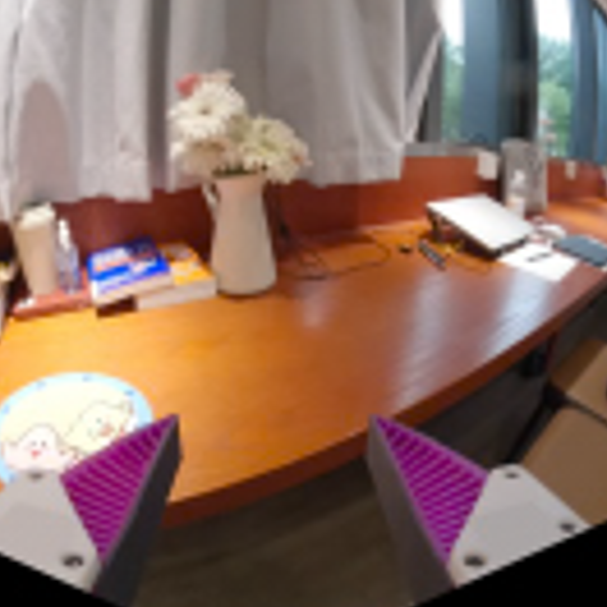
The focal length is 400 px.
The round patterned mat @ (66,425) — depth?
39.9 centimeters
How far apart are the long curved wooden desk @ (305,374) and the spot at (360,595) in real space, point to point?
79.0 centimeters
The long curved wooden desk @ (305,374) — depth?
53.1 centimeters
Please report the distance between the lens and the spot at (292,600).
84.5 centimeters
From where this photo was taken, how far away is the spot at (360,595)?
85.7 centimeters
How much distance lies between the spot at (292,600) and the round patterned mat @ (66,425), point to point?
82.6 centimeters
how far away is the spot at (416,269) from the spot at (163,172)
56.3 centimeters
